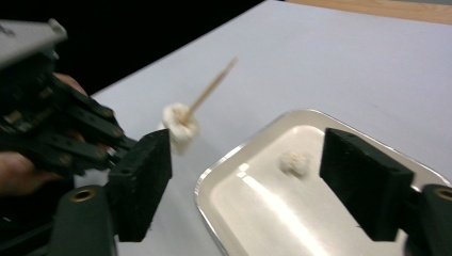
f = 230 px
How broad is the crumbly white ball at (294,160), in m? 0.018 m, roughly.
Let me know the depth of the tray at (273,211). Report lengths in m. Roughly 0.192 m from the viewpoint.
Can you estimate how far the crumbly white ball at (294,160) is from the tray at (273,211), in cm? It's about 4.8 cm.
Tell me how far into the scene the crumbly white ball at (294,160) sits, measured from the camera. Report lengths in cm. Maybe 20.5 cm.
